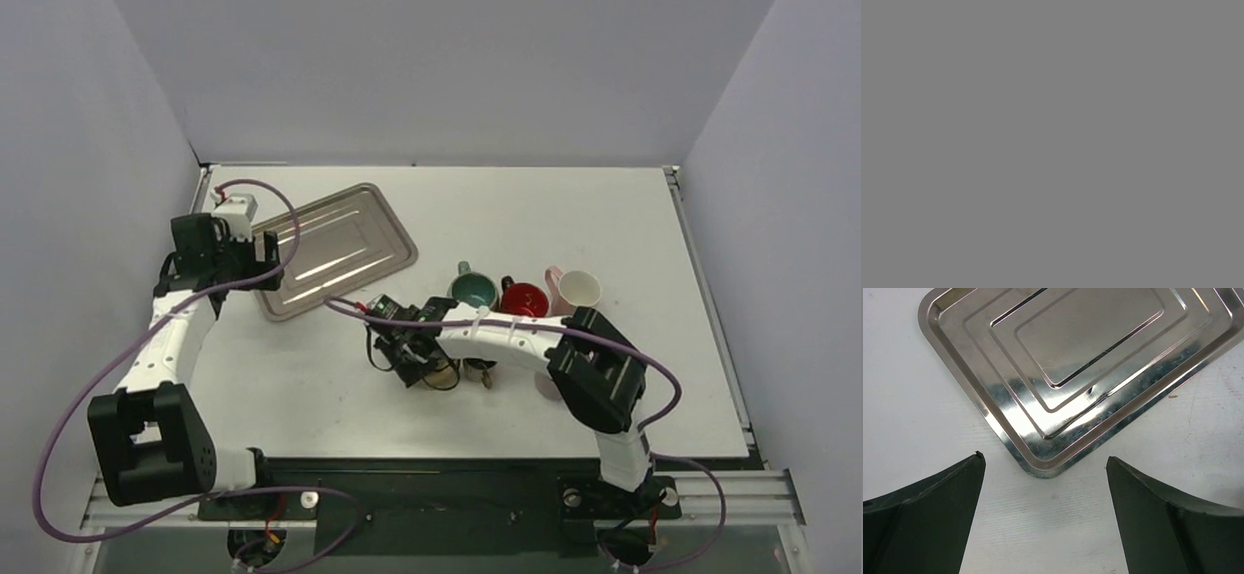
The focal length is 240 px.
Say whether the tray at x=1059, y=377 is left of the gripper. Answer yes or no.
=> No.
How far forward is the tray at x=1059, y=377, measured from the fingertips along where the gripper points in centimeters?
=> About 15.1 cm.
